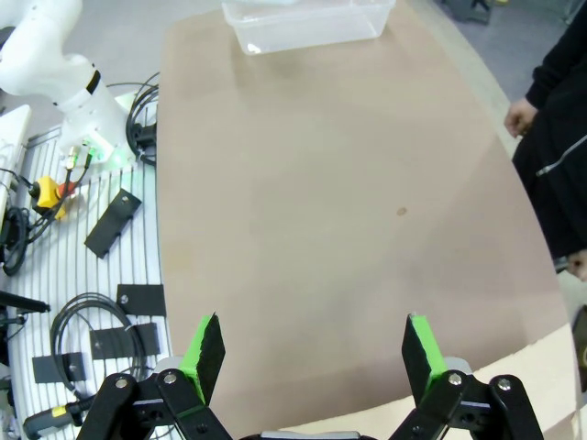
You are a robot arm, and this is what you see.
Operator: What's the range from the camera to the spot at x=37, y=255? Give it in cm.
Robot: 62.6 cm
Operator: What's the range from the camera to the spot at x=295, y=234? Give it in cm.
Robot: 46.1 cm
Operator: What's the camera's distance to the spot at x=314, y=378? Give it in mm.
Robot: 392 mm
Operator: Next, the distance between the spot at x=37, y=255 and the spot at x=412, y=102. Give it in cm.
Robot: 87.8 cm
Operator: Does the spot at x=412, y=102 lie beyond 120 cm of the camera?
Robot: no
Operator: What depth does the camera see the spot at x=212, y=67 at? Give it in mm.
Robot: 588 mm
